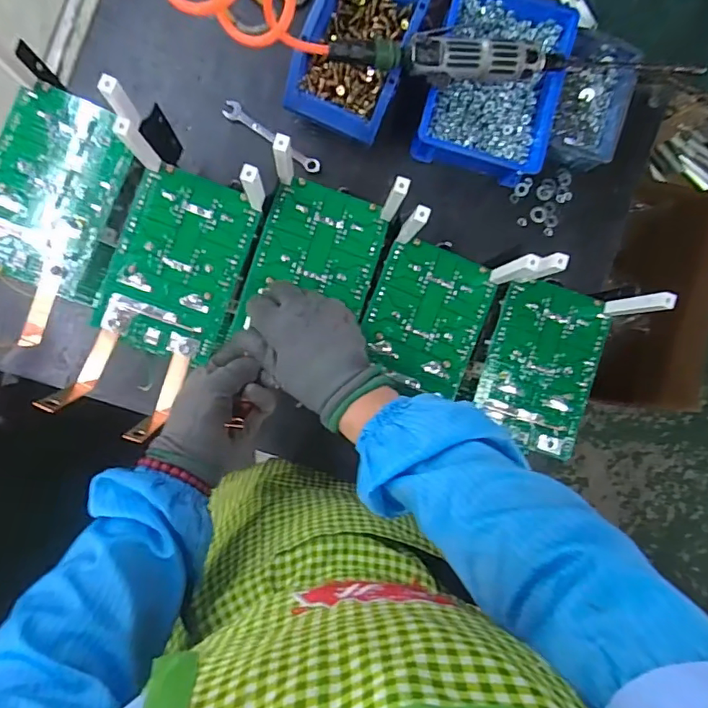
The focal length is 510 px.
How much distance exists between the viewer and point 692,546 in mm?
1370

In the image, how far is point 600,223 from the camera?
2.098 ft

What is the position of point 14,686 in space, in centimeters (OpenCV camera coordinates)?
(-20.4, 19.9, 30.5)

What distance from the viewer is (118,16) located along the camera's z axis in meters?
0.59

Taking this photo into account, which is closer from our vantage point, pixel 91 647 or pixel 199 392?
pixel 91 647

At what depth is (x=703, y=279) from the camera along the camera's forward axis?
1.05 meters

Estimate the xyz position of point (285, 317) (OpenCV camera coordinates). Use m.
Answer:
(-0.056, -0.030, 0.417)

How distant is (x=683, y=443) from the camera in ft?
4.65

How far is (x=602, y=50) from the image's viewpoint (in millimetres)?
607

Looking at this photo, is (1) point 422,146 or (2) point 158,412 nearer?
(2) point 158,412

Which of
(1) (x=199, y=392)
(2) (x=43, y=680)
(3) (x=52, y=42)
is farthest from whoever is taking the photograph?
(3) (x=52, y=42)

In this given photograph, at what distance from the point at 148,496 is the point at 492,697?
0.28 metres

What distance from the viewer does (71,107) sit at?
46.3 centimetres

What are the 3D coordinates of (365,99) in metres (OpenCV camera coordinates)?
(0.013, -0.290, 0.580)

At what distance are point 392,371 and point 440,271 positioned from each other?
108 mm

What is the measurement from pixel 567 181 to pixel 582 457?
963mm

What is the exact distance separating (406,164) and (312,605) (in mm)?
504

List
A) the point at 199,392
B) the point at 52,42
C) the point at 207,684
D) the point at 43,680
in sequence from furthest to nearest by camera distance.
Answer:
the point at 52,42, the point at 199,392, the point at 43,680, the point at 207,684

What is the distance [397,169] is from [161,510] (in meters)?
0.46

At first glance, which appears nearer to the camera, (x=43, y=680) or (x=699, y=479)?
(x=43, y=680)

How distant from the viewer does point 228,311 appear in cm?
47.8

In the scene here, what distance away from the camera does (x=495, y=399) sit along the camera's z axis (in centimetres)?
50.2

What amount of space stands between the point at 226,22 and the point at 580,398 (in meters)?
0.47
